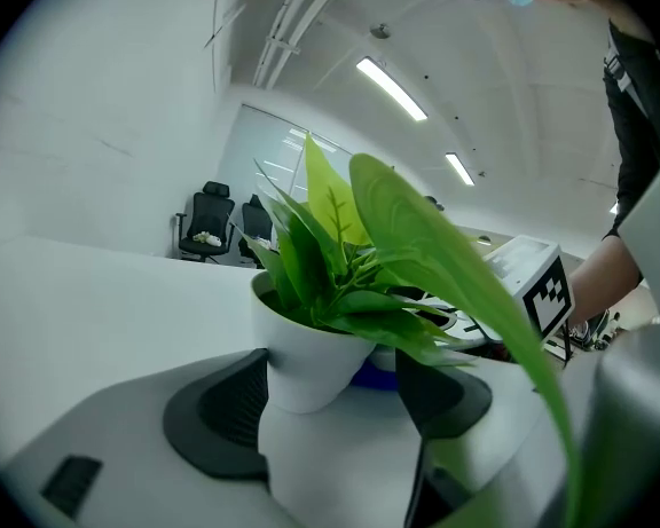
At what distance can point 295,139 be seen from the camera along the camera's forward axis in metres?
2.19

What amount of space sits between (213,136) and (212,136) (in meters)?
0.01

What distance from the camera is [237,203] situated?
211.6 cm

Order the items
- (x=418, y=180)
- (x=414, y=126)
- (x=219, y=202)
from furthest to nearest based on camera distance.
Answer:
(x=418, y=180) → (x=414, y=126) → (x=219, y=202)

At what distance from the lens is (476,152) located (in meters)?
2.95

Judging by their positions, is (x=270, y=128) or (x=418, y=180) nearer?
(x=270, y=128)

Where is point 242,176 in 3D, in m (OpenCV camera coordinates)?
(-1.164, -1.165, 2.030)

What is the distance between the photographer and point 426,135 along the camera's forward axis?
275.4cm

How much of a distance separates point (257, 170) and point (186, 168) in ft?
3.06

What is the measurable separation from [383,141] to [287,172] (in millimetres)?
2049

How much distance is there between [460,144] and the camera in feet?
8.52

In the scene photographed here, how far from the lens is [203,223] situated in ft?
5.84

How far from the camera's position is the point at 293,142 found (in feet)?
7.24

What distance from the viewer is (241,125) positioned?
1.79 m

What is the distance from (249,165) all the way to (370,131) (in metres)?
2.24

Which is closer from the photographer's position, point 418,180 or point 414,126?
point 414,126

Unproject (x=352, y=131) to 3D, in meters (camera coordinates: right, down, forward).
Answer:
(0.378, -2.295, 2.553)

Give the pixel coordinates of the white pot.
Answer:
(300,365)
